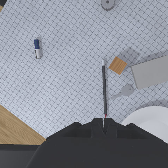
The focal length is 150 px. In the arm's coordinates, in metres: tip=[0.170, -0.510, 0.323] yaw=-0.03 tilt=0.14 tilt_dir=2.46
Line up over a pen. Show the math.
Pen: at (104, 87)
Where the gripper would land: (109, 88)
Error right in the image ~ -0.011 m
Error up in the image ~ 0.003 m
Image right, in the arm's axes = (cos(yaw), sin(yaw)) = (cos(-0.03), sin(-0.03)) = (1.000, -0.030)
Image up, in the arm's axes = (-sin(yaw), cos(yaw)) = (0.030, 1.000)
Move = error right * image right + error up * image up = -0.011 * (1.000, -0.030) + 0.003 * (0.030, 1.000) = (-0.011, 0.003) m
New position = tip + move = (0.170, -0.510) + (-0.011, 0.003) = (0.159, -0.507) m
Length of the move = sqrt((-0.011)**2 + 0.003**2) = 0.011 m
Lined up to begin with (within 0.02 m)? 0.011 < 0.02, so yes
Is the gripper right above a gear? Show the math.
Gear: at (107, 5)
Where the gripper would land: (109, 88)
Error right in the image ~ -0.011 m
Error up in the image ~ 0.182 m
Image right, in the arm's axes = (cos(yaw), sin(yaw)) = (cos(-0.03), sin(-0.03)) = (1.000, -0.030)
Image up, in the arm's axes = (-sin(yaw), cos(yaw)) = (0.030, 1.000)
Move = error right * image right + error up * image up = -0.011 * (1.000, -0.030) + 0.182 * (0.030, 1.000) = (-0.006, 0.182) m
New position = tip + move = (0.170, -0.510) + (-0.006, 0.182) = (0.164, -0.328) m
Length of the move = sqrt((-0.006)**2 + 0.182**2) = 0.182 m
Lined up (within 0.02 m)? 0.182 >= 0.02, so no
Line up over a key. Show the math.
Key: at (124, 92)
Where the gripper would land: (109, 88)
Error right in the image ~ 0.035 m
Error up in the image ~ -0.006 m
Image right, in the arm's axes = (cos(yaw), sin(yaw)) = (cos(-0.03), sin(-0.03)) = (1.000, -0.030)
Image up, in the arm's axes = (-sin(yaw), cos(yaw)) = (0.030, 1.000)
Move = error right * image right + error up * image up = 0.035 * (1.000, -0.030) + (-0.006) * (0.030, 1.000) = (0.035, -0.007) m
New position = tip + move = (0.170, -0.510) + (0.035, -0.007) = (0.205, -0.517) m
Length of the move = sqrt(0.035**2 + (-0.007)**2) = 0.036 m
Lined up to begin with (within 0.02 m)? 0.036 >= 0.02, so no
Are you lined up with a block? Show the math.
Block: at (117, 65)
Where the gripper would land: (109, 88)
Error right in the image ~ 0.016 m
Error up in the image ~ 0.056 m
Image right, in the arm's axes = (cos(yaw), sin(yaw)) = (cos(-0.03), sin(-0.03)) = (1.000, -0.030)
Image up, in the arm's axes = (-sin(yaw), cos(yaw)) = (0.030, 1.000)
Move = error right * image right + error up * image up = 0.016 * (1.000, -0.030) + 0.056 * (0.030, 1.000) = (0.018, 0.056) m
New position = tip + move = (0.170, -0.510) + (0.018, 0.056) = (0.188, -0.454) m
Length of the move = sqrt(0.018**2 + 0.056**2) = 0.059 m
Lined up (within 0.02 m)? 0.059 >= 0.02, so no
